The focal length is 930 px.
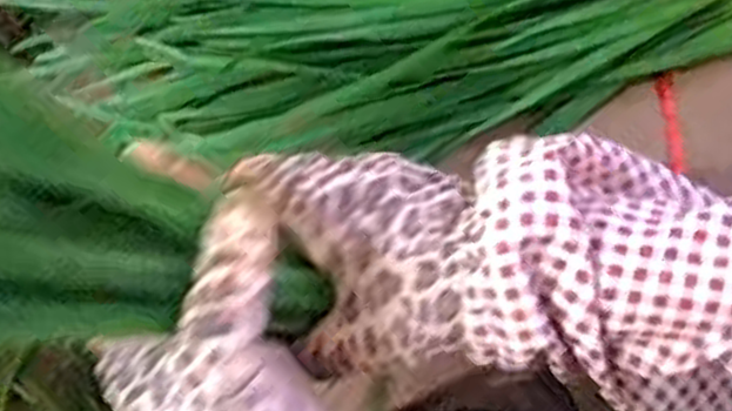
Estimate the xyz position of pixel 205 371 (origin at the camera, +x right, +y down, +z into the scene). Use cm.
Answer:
(-4.9, 5.1, 28.6)

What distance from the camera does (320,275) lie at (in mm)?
353

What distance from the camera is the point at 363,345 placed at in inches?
13.65

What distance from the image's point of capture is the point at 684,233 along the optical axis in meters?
0.329

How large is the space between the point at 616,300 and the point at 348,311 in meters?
0.099

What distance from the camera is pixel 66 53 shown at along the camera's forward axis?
0.568 metres

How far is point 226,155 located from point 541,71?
0.184 metres

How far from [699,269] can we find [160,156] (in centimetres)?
31.6

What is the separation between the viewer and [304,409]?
1.023ft

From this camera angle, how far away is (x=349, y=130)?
53.0 centimetres

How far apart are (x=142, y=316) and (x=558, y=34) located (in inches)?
12.41

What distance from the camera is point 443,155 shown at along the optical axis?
53.6 cm

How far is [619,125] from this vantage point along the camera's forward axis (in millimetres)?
538

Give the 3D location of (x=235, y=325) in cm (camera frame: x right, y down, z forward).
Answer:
(-4.0, 3.7, 28.7)

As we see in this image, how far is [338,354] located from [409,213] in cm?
6.2

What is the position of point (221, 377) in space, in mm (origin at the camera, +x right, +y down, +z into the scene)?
(-44, 53, 286)

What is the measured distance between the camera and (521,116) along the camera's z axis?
0.529 meters
